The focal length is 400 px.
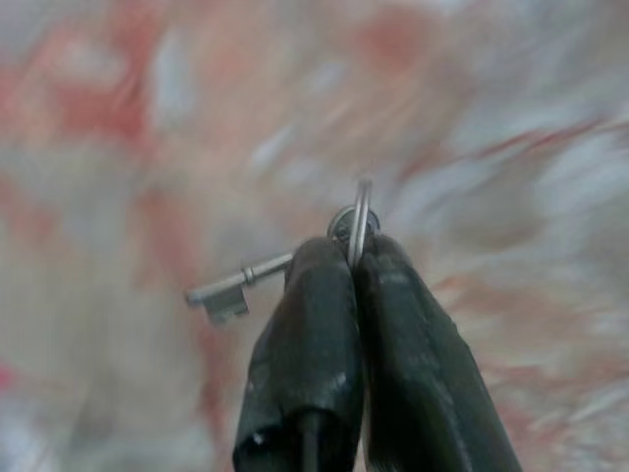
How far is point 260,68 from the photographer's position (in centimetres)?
17.7

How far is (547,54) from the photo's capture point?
18.5cm

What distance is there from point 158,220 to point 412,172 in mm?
142

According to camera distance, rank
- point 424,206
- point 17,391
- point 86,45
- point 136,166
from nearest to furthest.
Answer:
point 86,45, point 136,166, point 424,206, point 17,391

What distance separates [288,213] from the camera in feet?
0.740

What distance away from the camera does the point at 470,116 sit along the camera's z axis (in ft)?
0.655

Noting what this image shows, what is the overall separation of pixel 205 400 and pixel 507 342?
0.253 m

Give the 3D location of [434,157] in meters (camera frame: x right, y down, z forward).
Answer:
(0.065, -0.038, 0.212)

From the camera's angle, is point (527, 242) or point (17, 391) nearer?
point (527, 242)

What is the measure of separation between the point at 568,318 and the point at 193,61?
0.319m

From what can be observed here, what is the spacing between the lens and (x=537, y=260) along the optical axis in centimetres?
26.6

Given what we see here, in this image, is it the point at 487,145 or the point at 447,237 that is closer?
the point at 487,145

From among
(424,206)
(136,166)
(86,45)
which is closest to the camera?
(86,45)

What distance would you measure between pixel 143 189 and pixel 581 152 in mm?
237

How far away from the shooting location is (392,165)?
21.3 cm

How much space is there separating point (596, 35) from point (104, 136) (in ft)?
0.763

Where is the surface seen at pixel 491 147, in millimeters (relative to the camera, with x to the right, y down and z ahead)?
(95, -44, 211)

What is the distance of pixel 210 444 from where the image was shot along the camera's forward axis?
1.248 ft

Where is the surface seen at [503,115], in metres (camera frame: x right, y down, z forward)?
(0.096, -0.057, 0.201)

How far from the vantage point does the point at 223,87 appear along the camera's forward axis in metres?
0.180

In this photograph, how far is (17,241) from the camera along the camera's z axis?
0.221 meters

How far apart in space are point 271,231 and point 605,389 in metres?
0.378

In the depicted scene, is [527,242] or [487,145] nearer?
[487,145]
